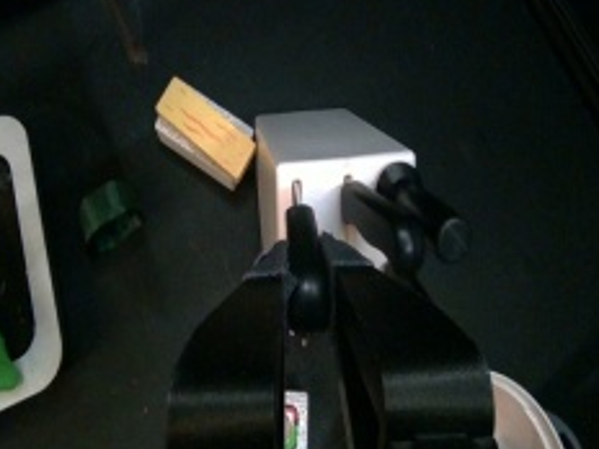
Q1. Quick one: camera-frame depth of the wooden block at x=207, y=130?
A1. 11.9 inches

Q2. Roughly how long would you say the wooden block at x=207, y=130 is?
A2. 3.0 inches

